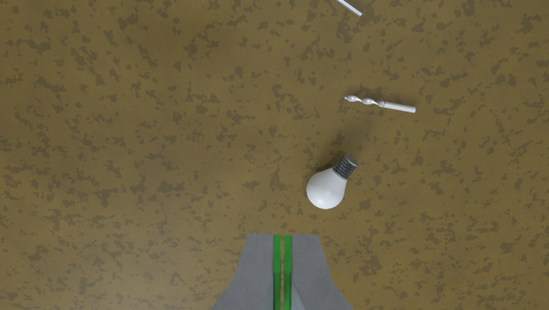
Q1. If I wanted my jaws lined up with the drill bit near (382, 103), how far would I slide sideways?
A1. The side-to-side move that centers the gripper on the drill bit near (382, 103) is 8.5cm to the right.

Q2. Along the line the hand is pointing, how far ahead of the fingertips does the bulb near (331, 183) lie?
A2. The forward distance from the fingertips along the tool axis to the bulb near (331, 183) is 22.0cm.

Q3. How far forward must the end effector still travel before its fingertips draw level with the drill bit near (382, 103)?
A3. Only counting the approach direction, the drill bit near (382, 103) is forward of the fingertip plane by 24.4cm.

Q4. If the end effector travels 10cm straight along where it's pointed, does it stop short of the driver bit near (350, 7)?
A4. yes

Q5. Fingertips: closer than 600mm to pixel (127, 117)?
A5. yes

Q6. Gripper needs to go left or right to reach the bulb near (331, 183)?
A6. The bulb near (331, 183) lies to the gripper's right.

